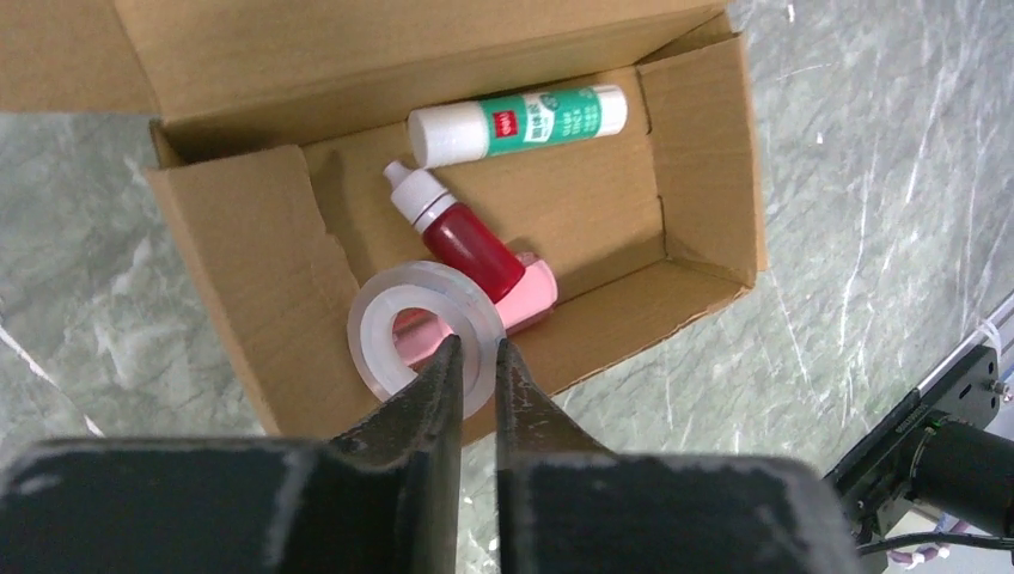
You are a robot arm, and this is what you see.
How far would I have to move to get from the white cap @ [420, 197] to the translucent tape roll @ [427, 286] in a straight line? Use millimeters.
40
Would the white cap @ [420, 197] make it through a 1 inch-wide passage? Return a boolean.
True
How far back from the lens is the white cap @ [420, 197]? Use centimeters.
17.1
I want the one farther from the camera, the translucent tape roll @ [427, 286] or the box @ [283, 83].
translucent tape roll
